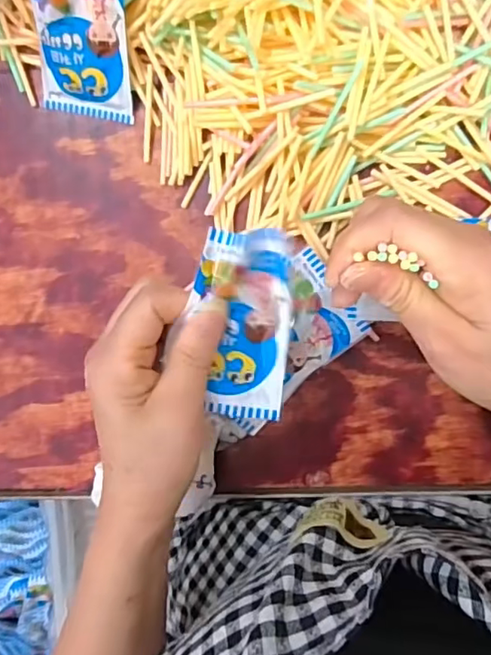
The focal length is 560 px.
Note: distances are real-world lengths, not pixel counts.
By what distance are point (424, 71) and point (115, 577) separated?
0.343 m

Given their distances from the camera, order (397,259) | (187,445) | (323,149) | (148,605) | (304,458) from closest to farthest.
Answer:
(397,259), (187,445), (148,605), (323,149), (304,458)

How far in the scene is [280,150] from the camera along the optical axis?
0.356 meters

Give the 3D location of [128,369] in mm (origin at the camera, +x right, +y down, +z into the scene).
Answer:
(-56, 20, 267)

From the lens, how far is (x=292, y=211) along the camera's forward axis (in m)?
0.360

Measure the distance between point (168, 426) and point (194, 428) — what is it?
0.015 m

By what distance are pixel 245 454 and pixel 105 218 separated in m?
0.194

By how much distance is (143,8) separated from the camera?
345 millimetres

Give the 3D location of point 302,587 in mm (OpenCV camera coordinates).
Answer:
(26, 118, 256)

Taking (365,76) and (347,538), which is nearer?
(347,538)

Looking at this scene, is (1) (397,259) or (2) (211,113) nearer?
(1) (397,259)

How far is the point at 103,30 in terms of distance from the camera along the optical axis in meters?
0.350

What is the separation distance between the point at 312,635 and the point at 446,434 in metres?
0.188

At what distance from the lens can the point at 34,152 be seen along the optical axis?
0.396 meters

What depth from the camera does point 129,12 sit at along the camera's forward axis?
347 millimetres

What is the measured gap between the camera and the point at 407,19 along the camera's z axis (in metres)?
0.334

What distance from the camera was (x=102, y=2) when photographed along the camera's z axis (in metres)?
0.339

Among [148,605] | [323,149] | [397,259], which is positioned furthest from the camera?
[323,149]

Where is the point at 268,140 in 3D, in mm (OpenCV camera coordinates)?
(15, -122, 363)

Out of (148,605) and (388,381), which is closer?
(148,605)

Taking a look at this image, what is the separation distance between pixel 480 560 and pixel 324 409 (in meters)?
0.140

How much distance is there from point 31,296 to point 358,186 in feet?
0.801

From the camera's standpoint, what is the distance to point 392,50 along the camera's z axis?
1.098ft
